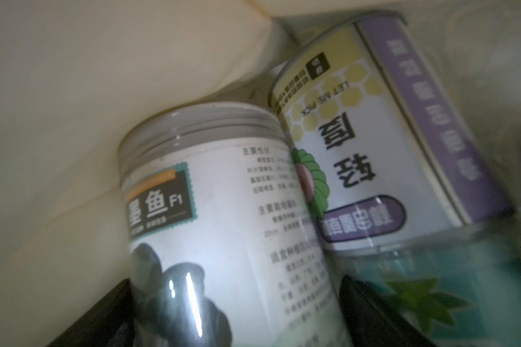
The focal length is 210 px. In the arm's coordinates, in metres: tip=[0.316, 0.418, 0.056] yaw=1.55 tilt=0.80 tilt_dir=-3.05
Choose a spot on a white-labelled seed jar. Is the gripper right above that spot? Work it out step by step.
White-labelled seed jar: pixel (221, 225)
Going straight down, the gripper lands at: (240, 288)
Offset right in the picture ≈ -0.003 m
Offset up in the picture ≈ 0.023 m
Picture right, in the arm's axes = (cos(yaw), sin(yaw)) = (cos(1.55), sin(1.55)) = (0.021, 1.000)
Picture up, in the arm's axes = (-sin(yaw), cos(yaw)) = (-1.000, 0.021)
Move = offset right * picture right + offset up * picture up = -0.003 * (0.021, 1.000) + 0.023 * (-1.000, 0.021) = (-0.023, -0.003) m
Goal = tip + move = (0.316, 0.418) + (-0.023, -0.003) = (0.293, 0.415) m
Length of the move = sqrt((-0.023)^2 + (-0.003)^2) = 0.023 m
Lined up (within 0.02 m)? 0.023 >= 0.02, so no
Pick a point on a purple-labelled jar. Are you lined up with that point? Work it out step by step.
Purple-labelled jar: pixel (368, 144)
Going straight down, the gripper lands at: (240, 288)
Offset right in the picture ≈ 0.052 m
Offset up in the picture ≈ 0.051 m
Picture right, in the arm's axes = (cos(yaw), sin(yaw)) = (cos(1.55), sin(1.55)) = (0.021, 1.000)
Picture up, in the arm's axes = (-sin(yaw), cos(yaw)) = (-1.000, 0.021)
Move = offset right * picture right + offset up * picture up = 0.052 * (0.021, 1.000) + 0.051 * (-1.000, 0.021) = (-0.050, 0.053) m
Goal = tip + move = (0.316, 0.418) + (-0.050, 0.053) = (0.266, 0.471) m
Length of the move = sqrt((-0.050)^2 + 0.053^2) = 0.073 m
Lined up (within 0.02 m)? 0.073 >= 0.02, so no
